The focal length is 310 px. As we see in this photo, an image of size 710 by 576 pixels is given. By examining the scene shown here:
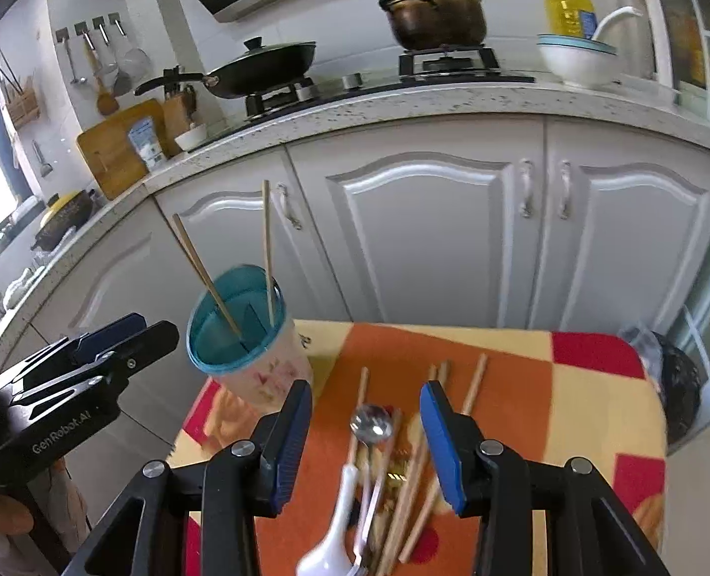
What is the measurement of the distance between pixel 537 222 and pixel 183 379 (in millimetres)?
971

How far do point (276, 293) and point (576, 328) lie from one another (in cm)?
67.7

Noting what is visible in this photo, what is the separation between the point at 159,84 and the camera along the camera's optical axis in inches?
18.50

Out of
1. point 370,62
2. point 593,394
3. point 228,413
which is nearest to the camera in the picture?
point 593,394

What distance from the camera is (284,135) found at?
0.475 metres

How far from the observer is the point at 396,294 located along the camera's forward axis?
0.698 metres

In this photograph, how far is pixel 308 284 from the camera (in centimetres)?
75.7

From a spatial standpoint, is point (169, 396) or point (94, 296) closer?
point (94, 296)

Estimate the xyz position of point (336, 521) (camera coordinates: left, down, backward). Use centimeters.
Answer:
(1.9, 21.6, -22.7)

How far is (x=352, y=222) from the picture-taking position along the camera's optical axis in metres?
0.597

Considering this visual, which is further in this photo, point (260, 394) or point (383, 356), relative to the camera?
point (383, 356)

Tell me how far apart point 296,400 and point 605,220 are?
1.920 feet

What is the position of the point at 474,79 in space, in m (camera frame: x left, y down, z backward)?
(-0.187, -0.341, -0.390)

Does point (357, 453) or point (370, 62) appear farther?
point (370, 62)

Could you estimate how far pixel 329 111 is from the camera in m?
0.428

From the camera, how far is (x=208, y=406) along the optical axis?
37.6 cm

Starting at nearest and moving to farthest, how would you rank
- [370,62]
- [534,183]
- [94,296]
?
[534,183], [94,296], [370,62]

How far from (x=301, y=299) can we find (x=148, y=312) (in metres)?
0.425

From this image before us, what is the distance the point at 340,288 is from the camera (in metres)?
0.735

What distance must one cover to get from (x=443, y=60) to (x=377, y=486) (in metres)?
0.785

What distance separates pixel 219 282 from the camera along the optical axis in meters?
0.337

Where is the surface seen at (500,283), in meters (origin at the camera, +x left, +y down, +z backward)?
(-0.298, -0.013, -0.590)

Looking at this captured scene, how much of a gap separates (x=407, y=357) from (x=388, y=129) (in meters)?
0.347
